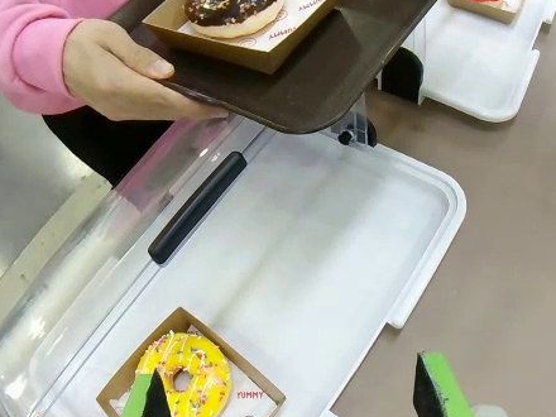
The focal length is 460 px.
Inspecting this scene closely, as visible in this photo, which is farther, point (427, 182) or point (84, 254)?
point (427, 182)

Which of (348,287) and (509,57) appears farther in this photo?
(509,57)

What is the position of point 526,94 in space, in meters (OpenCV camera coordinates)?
(0.346, -0.164, 0.563)

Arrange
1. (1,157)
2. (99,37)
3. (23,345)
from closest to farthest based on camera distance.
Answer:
(23,345) → (99,37) → (1,157)

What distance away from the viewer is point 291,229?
0.500 m

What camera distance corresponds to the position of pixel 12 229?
1.749m

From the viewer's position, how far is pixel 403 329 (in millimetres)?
428

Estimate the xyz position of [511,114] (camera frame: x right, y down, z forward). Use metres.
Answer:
(0.290, -0.121, 0.514)

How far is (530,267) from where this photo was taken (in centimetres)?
43.8

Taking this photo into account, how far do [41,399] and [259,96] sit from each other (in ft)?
0.876

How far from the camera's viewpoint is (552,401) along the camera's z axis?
14.25 inches

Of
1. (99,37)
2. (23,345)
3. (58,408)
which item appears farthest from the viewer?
(58,408)

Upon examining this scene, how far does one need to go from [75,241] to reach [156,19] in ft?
0.678

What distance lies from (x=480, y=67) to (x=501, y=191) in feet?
0.682

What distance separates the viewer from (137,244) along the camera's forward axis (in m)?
0.300

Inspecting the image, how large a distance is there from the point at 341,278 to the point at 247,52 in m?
0.245

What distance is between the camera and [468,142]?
0.532 m

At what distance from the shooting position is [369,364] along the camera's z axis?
16.33 inches

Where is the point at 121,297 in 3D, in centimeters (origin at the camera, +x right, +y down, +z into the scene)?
(-10.3, 5.8, 28.6)

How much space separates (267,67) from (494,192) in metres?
0.313

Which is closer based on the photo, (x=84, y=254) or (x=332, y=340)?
(x=84, y=254)

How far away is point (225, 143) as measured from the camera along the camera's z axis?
1.088ft

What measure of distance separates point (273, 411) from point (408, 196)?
272 mm
